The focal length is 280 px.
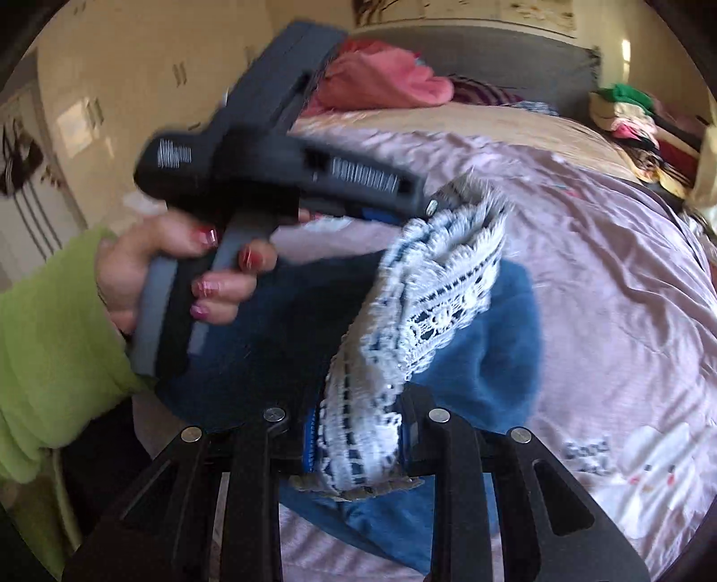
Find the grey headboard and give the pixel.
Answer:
(493,54)

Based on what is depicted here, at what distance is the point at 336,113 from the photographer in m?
1.150

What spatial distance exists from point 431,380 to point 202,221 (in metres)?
0.154

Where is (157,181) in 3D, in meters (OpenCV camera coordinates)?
(-0.088, -0.050, 0.091)

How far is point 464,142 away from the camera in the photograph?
506 millimetres

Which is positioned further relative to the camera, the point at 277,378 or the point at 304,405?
the point at 277,378

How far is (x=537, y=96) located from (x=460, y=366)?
2.018 metres

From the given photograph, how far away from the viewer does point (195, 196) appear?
103 millimetres

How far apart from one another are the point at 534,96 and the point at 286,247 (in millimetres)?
1964

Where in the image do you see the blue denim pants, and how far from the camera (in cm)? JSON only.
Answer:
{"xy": [489, 331], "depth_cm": 17.0}

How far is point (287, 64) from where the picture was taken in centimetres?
9.3

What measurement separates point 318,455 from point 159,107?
2529 millimetres

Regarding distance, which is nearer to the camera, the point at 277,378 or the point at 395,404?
the point at 395,404

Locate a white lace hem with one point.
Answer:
[430,309]

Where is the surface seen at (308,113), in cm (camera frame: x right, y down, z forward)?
(-27.2, -102.5, 130.0)

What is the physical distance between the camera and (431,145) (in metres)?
0.519

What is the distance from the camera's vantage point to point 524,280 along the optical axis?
0.630 feet

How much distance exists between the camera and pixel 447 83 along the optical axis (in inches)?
44.15

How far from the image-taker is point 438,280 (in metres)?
0.121

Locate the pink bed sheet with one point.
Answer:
[628,287]

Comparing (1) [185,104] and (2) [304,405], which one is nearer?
(2) [304,405]
